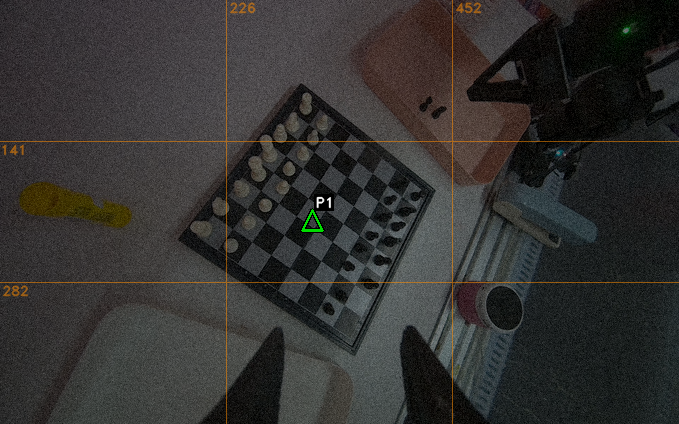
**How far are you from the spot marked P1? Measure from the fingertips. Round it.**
22 centimeters

